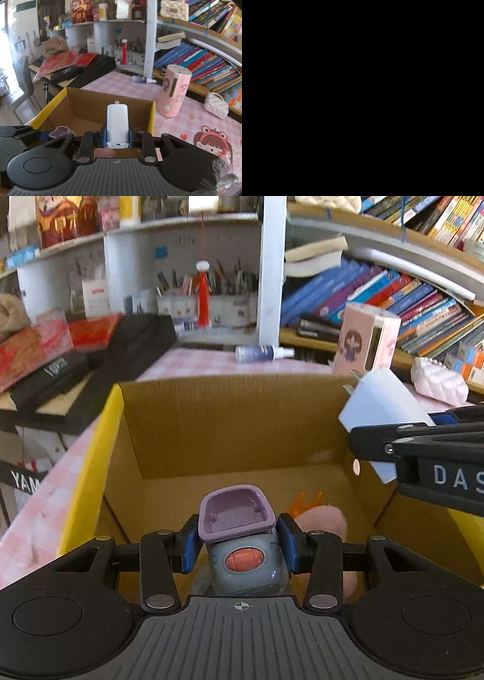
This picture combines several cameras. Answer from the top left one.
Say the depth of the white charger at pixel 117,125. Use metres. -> 0.123 m
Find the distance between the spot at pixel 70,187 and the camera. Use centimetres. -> 3.4 cm
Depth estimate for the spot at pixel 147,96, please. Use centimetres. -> 45.1 cm
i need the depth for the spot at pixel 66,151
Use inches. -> 2.5 in
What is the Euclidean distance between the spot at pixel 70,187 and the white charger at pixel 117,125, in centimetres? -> 9.1 cm
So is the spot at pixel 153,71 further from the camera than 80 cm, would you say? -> no
